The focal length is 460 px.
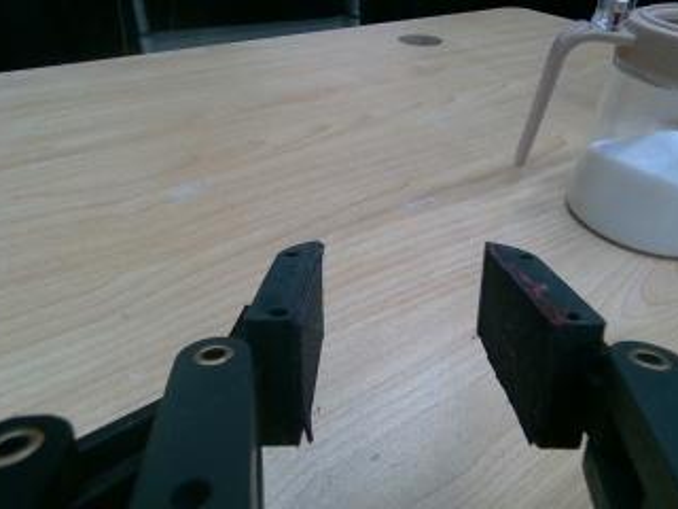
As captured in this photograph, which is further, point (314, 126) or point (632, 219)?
point (314, 126)

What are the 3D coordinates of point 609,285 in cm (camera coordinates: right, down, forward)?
(11.8, 1.3, 19.5)

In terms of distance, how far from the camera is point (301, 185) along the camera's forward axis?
0.261m

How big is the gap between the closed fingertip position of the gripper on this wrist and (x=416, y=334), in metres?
0.068

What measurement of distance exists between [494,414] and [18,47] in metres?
1.584

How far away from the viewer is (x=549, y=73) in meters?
0.202

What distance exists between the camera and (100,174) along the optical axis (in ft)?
0.887

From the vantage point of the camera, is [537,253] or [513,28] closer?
[537,253]

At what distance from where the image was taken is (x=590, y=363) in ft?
0.232

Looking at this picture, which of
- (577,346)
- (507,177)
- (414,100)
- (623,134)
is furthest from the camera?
(414,100)

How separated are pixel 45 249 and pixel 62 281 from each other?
28 mm

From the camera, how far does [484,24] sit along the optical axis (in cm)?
56.7

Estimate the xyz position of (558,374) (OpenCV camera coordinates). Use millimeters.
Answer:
(35, 19, 71)

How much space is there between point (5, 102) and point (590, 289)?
412mm

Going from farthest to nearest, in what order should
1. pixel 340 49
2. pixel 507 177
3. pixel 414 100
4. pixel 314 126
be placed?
pixel 340 49, pixel 414 100, pixel 314 126, pixel 507 177

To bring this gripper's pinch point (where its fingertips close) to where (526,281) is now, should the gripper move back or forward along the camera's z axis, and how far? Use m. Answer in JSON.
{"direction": "back", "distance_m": 0.030}

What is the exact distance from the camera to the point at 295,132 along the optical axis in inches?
12.44

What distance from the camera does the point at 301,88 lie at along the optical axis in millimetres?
382

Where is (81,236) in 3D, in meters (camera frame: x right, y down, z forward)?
(-0.123, -0.009, 0.224)

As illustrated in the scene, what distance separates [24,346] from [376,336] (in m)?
0.129

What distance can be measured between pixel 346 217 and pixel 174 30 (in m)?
1.558

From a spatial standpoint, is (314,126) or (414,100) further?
(414,100)

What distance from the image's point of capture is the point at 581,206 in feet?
0.748

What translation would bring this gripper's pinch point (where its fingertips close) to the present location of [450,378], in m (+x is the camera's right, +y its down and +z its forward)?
(0.024, 0.036, 0.046)

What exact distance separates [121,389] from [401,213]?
15.0 centimetres

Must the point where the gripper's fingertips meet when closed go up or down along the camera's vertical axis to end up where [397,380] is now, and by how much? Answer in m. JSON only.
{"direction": "down", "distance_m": 0.036}

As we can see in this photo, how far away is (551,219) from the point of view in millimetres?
235
